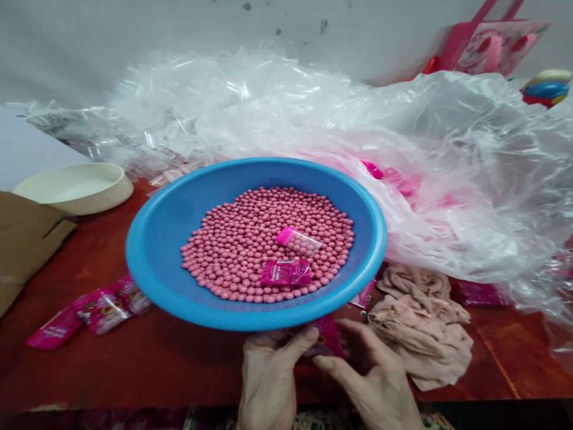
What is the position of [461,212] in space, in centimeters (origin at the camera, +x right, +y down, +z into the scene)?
(24.7, -0.4, 25.8)

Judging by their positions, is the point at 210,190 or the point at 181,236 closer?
the point at 181,236

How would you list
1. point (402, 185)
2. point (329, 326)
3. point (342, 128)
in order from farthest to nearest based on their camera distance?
point (402, 185) > point (342, 128) > point (329, 326)

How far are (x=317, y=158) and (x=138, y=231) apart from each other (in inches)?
11.61

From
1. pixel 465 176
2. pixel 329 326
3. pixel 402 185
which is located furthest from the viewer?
pixel 402 185

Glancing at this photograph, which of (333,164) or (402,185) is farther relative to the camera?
(402,185)

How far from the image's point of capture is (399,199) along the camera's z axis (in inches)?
10.91

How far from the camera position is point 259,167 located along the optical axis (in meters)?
0.34

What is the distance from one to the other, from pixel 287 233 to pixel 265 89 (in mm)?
473

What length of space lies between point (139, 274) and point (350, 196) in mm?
301

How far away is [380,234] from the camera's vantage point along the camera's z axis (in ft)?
0.76

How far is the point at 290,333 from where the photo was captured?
209 mm

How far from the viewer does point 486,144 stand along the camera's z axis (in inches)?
9.28

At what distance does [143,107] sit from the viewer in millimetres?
473

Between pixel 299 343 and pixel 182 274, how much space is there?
179mm

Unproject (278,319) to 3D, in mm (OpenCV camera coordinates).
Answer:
(-7, 128, 175)

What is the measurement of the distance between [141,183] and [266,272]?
43.9 centimetres

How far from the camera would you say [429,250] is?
9.73 inches

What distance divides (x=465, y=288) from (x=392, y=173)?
296 millimetres

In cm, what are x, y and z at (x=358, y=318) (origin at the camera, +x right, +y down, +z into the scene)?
(10.3, 19.3, 26.5)

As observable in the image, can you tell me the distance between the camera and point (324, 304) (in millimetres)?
180

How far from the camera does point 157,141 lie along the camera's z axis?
0.47 metres
